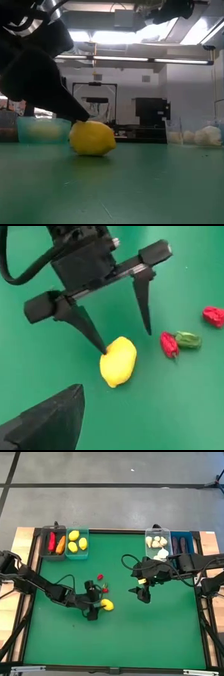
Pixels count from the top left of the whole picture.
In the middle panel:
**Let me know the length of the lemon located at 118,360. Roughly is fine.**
66 mm.

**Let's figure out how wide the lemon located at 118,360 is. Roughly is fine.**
45 mm.

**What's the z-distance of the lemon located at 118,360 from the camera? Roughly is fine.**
340 mm.

